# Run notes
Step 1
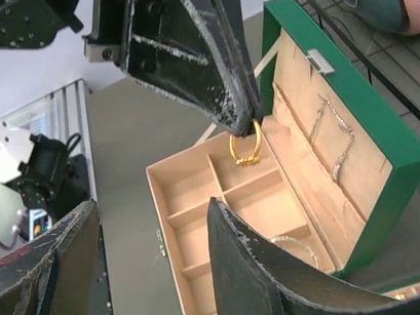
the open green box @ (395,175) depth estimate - 291 mm
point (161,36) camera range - 210 mm
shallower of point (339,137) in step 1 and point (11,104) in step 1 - point (339,137) in step 1
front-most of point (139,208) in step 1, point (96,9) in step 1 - point (96,9) in step 1
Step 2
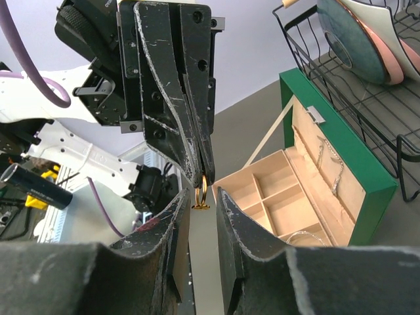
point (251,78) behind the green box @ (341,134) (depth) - 482 mm
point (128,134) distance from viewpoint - 852 mm
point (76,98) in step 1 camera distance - 787 mm
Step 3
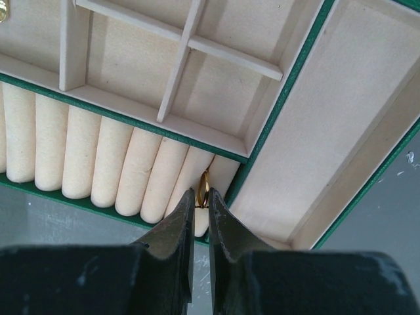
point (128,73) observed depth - 131 mm
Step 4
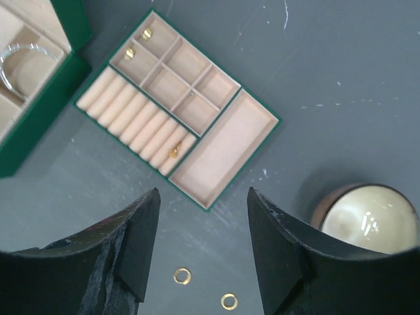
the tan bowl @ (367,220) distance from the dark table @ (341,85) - 189 mm
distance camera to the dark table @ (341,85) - 362 mm
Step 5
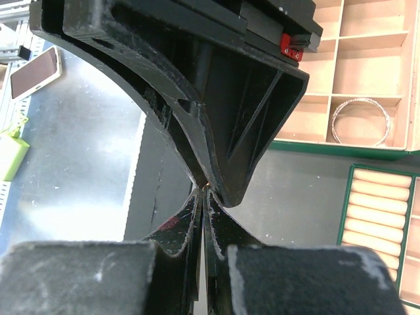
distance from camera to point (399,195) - 308 mm
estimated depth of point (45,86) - 606 mm
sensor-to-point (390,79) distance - 341 mm
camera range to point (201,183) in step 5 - 149 mm
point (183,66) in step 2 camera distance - 173 mm
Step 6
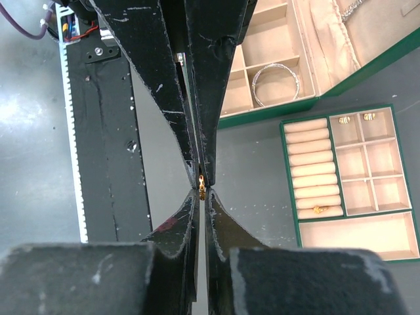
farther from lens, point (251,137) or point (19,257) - point (251,137)
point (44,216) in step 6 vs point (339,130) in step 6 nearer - point (339,130) in step 6
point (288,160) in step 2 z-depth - 490 mm
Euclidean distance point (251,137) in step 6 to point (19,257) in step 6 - 389 mm
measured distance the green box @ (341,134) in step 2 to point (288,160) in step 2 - 209 mm
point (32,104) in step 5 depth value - 615 mm
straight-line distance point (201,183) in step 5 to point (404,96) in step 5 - 296 mm
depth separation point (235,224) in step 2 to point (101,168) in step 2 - 404 mm
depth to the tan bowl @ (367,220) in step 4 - 345 mm
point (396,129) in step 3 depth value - 127 mm
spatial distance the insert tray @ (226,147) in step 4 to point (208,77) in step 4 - 96 mm
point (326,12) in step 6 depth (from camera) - 312 mm
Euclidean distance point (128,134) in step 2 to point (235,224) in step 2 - 815 mm
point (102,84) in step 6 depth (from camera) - 452 mm
